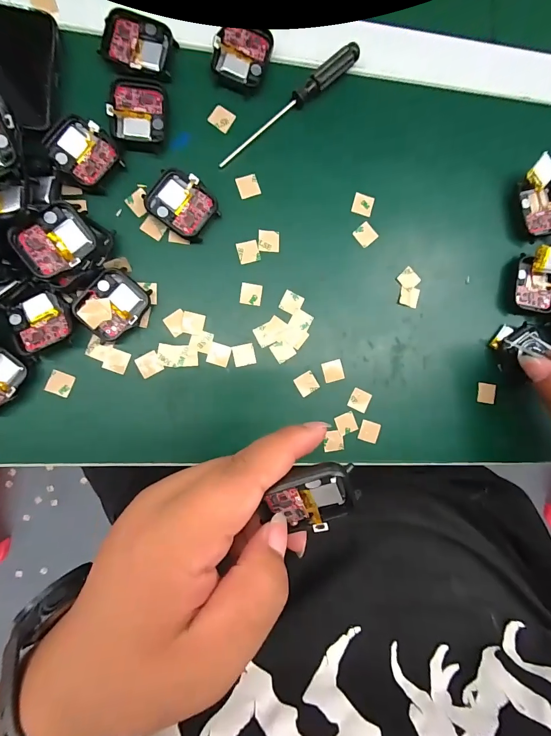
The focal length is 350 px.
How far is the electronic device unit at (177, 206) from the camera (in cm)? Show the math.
Edges: (162, 173), (218, 217)
Physical span across the line of sight ≈ 5.0 cm
Span in pixels = √((218 − 162)² + (217 − 173)²) = 71 px
Depth = focal length × physical span / span in pixels = 350 × 5.0 / 71 = 24.6 cm
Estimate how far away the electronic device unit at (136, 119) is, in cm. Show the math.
Edges: (136, 79), (136, 150)
Physical span across the line of sight ≈ 4.8 cm
Span in pixels = 150 − 79 = 71 px
Depth = focal length × physical span / span in pixels = 350 × 4.8 / 71 = 23.7 cm
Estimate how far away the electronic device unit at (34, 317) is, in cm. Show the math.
Edges: (12, 334), (68, 306)
Physical span across the line of sight ≈ 4.1 cm
Span in pixels = √((68 − 12)² + (334 − 306)²) = 63 px
Depth = focal length × physical span / span in pixels = 350 × 4.1 / 63 = 22.8 cm
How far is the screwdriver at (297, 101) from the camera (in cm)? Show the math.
Edges: (218, 165), (359, 47)
Physical span across the line of sight ≈ 13.3 cm
Span in pixels = √((359 − 218)² + (165 − 47)²) = 184 px
Depth = focal length × physical span / span in pixels = 350 × 13.3 / 184 = 25.3 cm
